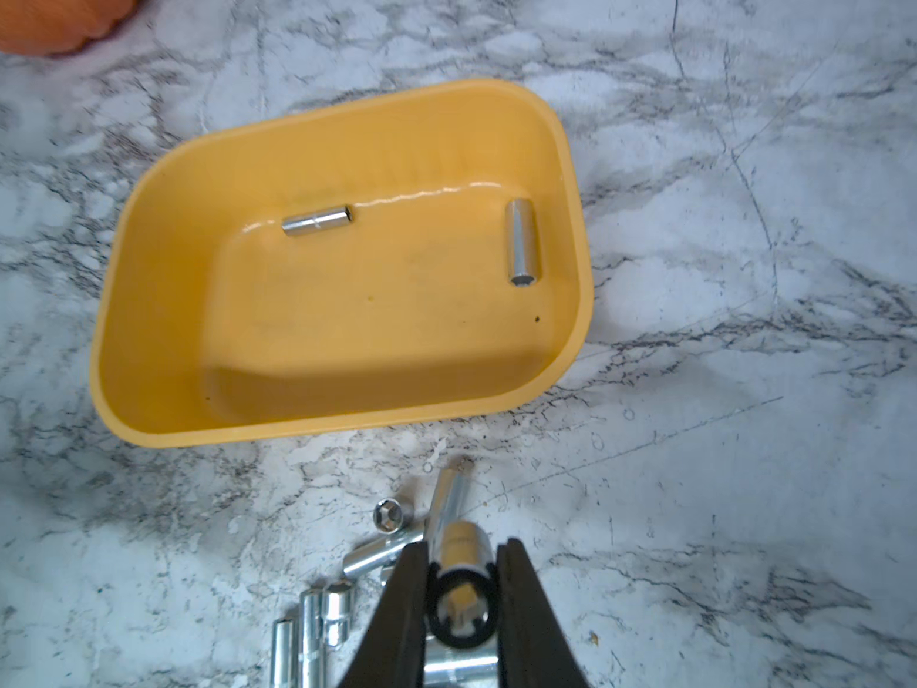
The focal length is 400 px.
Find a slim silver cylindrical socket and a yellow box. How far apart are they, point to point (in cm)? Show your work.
Slim silver cylindrical socket: at (521, 228), depth ≈ 23.4 cm
Yellow box: at (266, 334), depth ≈ 25.8 cm
Gap in the image plane ≈ 17.2 cm
Depth gap = 25.8 − 23.4 = 2.4 cm
Distance = √(gap in the image plane² + depth gap²) = √(17.2² + 2.4²) = 17.4 cm
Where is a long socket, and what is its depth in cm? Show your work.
Position in the image: (380, 551)
Opposite edges: (343, 570), (425, 531)
Size in pixels = √((425 − 343)² + (570 − 531)²) = 91 px
Actual size ≈ 4.6 cm
Distance = focal length × actual size ÷ size in pixels = 400 × 4.6 ÷ 91 = 20.2 cm
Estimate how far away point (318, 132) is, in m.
0.224
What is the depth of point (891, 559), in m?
0.178
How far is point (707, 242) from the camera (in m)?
0.231
